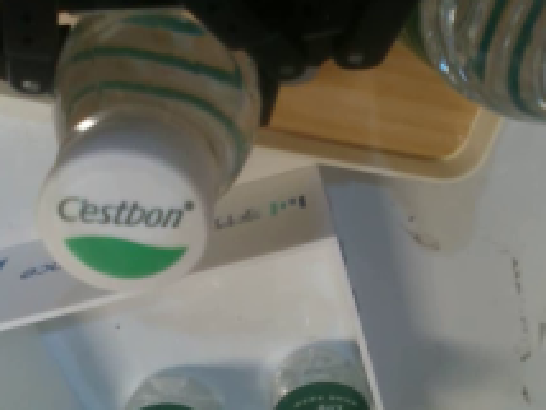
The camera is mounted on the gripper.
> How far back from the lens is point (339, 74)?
28.3 centimeters.
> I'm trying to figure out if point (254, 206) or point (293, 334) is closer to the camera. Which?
Point (254, 206).
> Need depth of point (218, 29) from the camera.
10.5 centimeters.
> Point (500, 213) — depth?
32.7 centimeters.
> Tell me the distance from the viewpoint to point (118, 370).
36.9 centimeters.
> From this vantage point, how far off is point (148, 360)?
36.6 centimeters.
